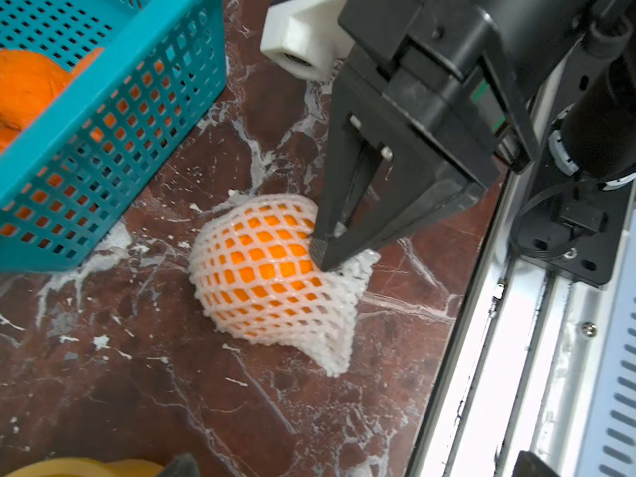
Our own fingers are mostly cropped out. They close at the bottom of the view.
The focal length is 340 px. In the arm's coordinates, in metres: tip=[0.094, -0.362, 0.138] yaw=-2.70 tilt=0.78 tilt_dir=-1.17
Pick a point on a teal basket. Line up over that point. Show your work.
Teal basket: at (35, 212)
Going straight down, the gripper lands at: (347, 429)
Gap right in the image ≈ -0.166 m
Gap up in the image ≈ 0.107 m
Image right, in the arm's axes = (cos(yaw), sin(yaw)) = (cos(-2.70), sin(-2.70)) = (-0.904, -0.427)
Image up, in the arm's axes = (-sin(yaw), cos(yaw)) = (0.427, -0.904)
Move = gap right * image right + gap up * image up = -0.166 * (-0.904, -0.427) + 0.107 * (0.427, -0.904) = (0.196, -0.026) m
Target = tip + move = (0.094, -0.362) + (0.196, -0.026) = (0.290, -0.388) m
Length of the move = sqrt(0.196^2 + (-0.026)^2) = 0.198 m
Lined up already (within 0.02 m)? 0.198 >= 0.02, so no
